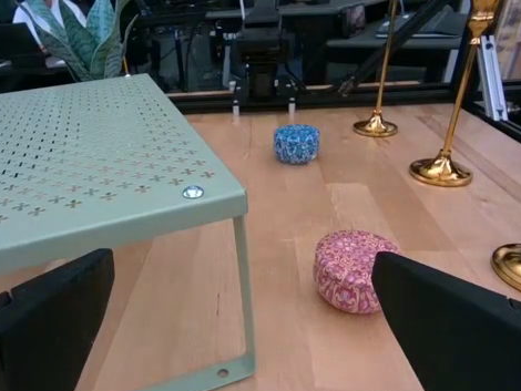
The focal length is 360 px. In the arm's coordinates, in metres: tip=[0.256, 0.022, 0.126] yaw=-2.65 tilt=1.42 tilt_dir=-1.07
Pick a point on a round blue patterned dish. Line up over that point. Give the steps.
Round blue patterned dish: pixel (295, 136)
Spot straight below the gripper: below the picture
Offset right in the picture ≈ 0.100 m
Offset up in the picture ≈ 0.384 m
Picture right, in the arm's axes = (cos(yaw), sin(yaw)) = (cos(-2.65), sin(-2.65)) = (-0.882, -0.472)
Picture up, in the arm's axes = (-sin(yaw), cos(yaw)) = (0.472, -0.882)
Move = offset right × picture right + offset up × picture up = 0.100 × (-0.882, -0.472) + 0.384 × (0.472, -0.882) = (0.093, -0.386) m
New position = tip + move = (0.256, 0.022) + (0.093, -0.386) = (0.349, -0.364) m
Distance to move = √(0.093² + (-0.386)²) = 0.397 m
Lined up to begin with (within 0.02 m)? 0.397 ≥ 0.02, so no
